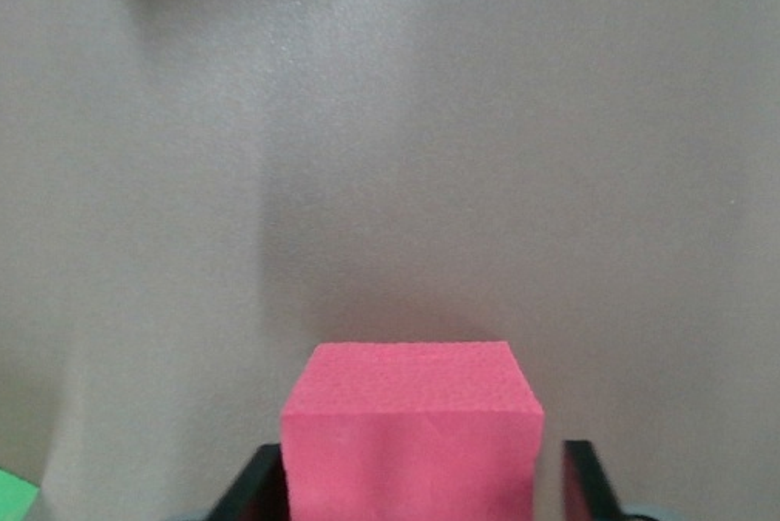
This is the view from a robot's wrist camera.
With x set to the green block near (0, 498)'s center column, would img[:, :x] contain the pink block near (411, 439)'s center?
A: yes B: no
Answer:
B
After a 180-degree roll of the camera about its lens axis, is the green block near (0, 498) pictured to the right or left of the pink block near (411, 439)?
A: left B: right
Answer:
B
